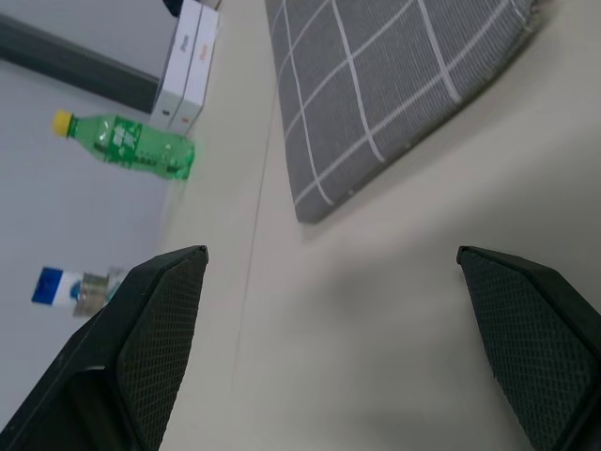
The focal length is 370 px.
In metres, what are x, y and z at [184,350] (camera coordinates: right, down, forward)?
(-0.026, 0.028, 0.084)

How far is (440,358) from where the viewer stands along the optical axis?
103mm

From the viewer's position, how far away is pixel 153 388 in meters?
0.067

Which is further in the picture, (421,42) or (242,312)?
(242,312)

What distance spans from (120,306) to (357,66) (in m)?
0.122

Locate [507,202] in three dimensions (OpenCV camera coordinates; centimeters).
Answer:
(5.5, -0.7, 9.8)

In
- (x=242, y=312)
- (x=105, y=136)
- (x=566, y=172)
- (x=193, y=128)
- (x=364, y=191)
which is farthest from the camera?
(x=193, y=128)

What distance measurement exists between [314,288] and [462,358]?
7.9 centimetres

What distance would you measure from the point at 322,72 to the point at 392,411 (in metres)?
0.136

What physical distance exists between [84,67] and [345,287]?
88.4 centimetres

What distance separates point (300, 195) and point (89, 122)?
1.182 feet

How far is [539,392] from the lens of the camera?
2.72 inches

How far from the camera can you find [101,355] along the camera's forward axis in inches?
2.23

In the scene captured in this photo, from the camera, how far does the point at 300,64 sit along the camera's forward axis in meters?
0.183

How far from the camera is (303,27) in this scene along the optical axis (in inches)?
7.21

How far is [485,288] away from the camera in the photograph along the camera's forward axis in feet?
0.287

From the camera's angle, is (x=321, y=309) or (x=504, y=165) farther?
(x=321, y=309)

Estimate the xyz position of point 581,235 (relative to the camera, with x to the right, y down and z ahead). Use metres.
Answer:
(0.063, 0.002, 0.082)

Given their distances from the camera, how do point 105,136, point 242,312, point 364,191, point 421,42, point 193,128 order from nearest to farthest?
1. point 421,42
2. point 364,191
3. point 242,312
4. point 105,136
5. point 193,128

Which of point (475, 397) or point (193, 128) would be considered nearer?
point (475, 397)

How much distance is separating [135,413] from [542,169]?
0.104 m

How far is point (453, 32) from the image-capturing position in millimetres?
110

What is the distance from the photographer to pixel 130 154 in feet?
1.428
